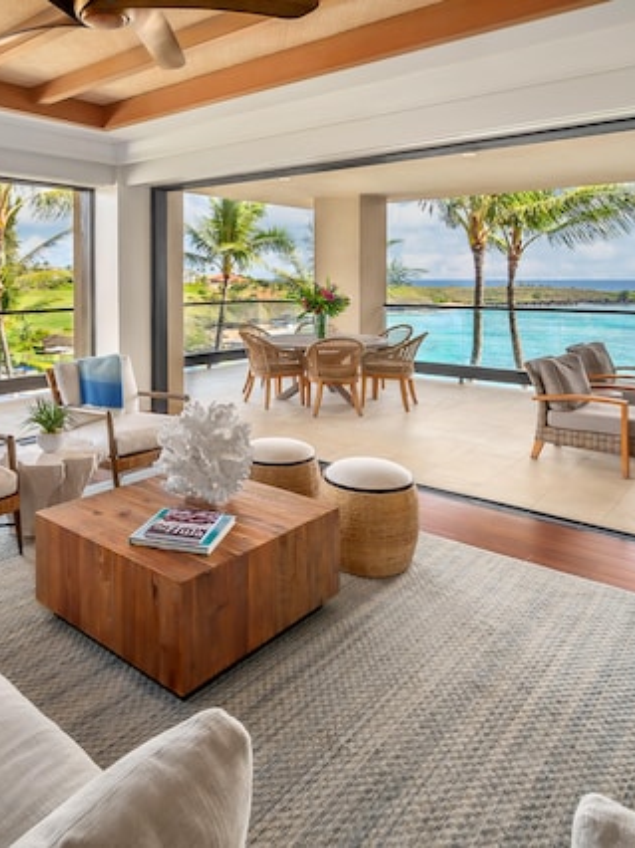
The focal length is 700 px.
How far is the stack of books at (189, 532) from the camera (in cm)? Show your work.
Edge pixels: (129, 541), (235, 518)
Physical span ≈ 39.8 cm
Span in the image = sqrt((235 - 129)^2 + (541 - 518)^2) = 108 px
Depth = focal length * physical span / span in the image = 700 * 39.8 / 108 = 258.0 cm
